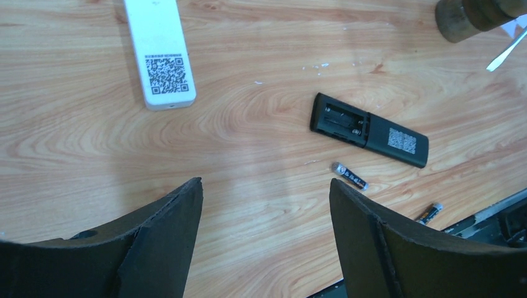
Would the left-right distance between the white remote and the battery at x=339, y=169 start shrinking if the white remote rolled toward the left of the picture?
no
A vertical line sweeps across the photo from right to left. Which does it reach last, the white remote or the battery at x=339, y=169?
the white remote
